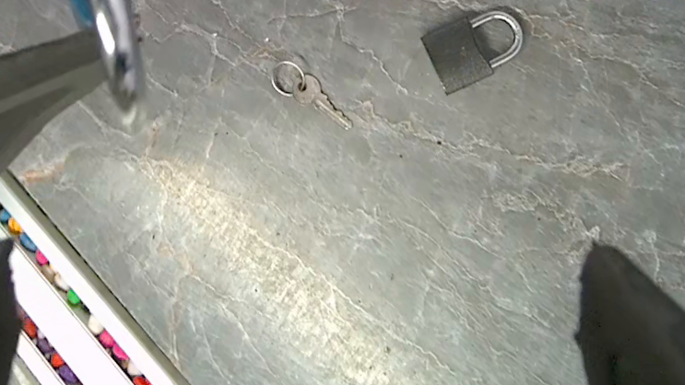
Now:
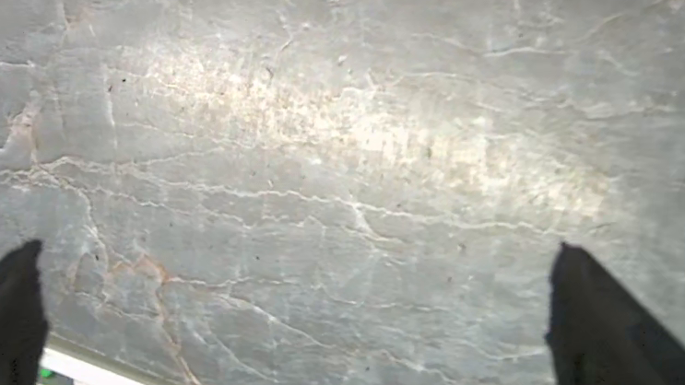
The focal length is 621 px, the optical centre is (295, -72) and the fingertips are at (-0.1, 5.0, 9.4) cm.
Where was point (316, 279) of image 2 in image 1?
[287, 324]
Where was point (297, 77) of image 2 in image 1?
[331, 187]
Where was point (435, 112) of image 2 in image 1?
[405, 252]
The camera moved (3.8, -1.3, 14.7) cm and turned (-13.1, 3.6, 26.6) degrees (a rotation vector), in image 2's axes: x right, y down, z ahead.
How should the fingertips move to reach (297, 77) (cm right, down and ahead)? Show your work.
In image 1: (331, 187)
Lens distortion: small, but non-square pixels can throw off triangulation
Estimated depth ~ 22.3 cm
Right of the camera ~ 0.1 cm
Down from the camera ~ 5.0 cm
Offset = (right, down, depth) - fingertips = (0.1, 5.0, 22.3) - (-0.1, 5.0, 9.4) = (0.2, 0.0, 12.9) cm
Between the fingers? no
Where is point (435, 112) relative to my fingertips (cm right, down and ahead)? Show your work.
In image 1: (405, 252)
Lens distortion: small, but non-square pixels can throw off triangulation
Estimated depth ~ 21.3 cm
Right of the camera ~ 4.8 cm
Down from the camera ~ 5.9 cm
Offset = (right, down, depth) - fingertips = (4.8, 5.9, 21.3) - (-0.1, 5.0, 9.4) = (4.9, 0.9, 11.9) cm
Between the fingers? no
